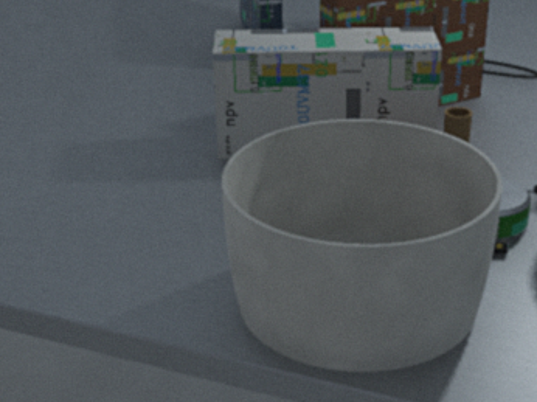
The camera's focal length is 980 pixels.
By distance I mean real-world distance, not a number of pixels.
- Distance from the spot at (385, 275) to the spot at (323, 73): 0.413 metres
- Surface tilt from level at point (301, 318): 85 deg
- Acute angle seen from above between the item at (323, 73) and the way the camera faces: 89 deg
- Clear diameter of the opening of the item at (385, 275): 0.229 metres
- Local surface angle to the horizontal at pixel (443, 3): 90 deg
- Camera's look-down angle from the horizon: 28 deg
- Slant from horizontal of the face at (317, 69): 90 deg
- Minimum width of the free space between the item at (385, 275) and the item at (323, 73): 0.177 metres
